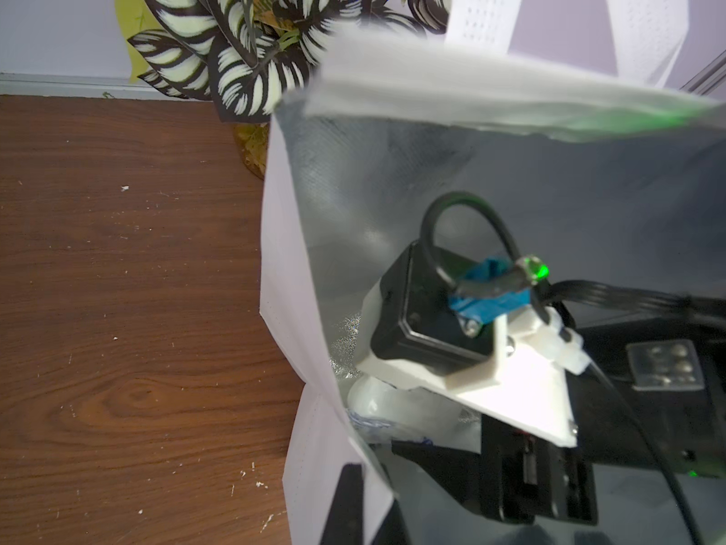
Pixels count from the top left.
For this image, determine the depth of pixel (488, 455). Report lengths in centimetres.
Approx. 12.4 cm
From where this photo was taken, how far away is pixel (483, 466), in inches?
Approx. 4.9 in
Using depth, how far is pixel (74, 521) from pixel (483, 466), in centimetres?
Approx. 35.0 cm
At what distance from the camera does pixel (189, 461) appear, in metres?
Approx. 0.281 m
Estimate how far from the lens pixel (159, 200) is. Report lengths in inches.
Approx. 15.2 in
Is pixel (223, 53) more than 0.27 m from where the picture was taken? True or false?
False
